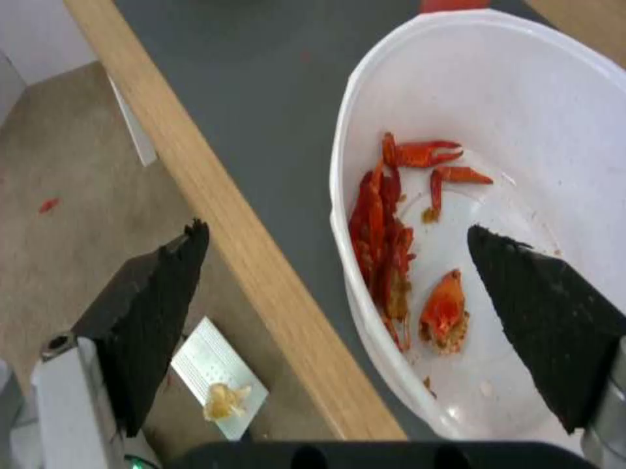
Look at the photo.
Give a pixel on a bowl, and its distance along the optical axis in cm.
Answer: (522, 130), 25.5 centimeters
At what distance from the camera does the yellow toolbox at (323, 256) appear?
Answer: Not in this picture
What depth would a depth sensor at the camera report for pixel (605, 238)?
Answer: About 22.7 centimeters
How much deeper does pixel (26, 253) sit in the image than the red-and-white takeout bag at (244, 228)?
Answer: No red-and-white takeout bag in view
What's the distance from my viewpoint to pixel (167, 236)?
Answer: About 109.3 centimeters
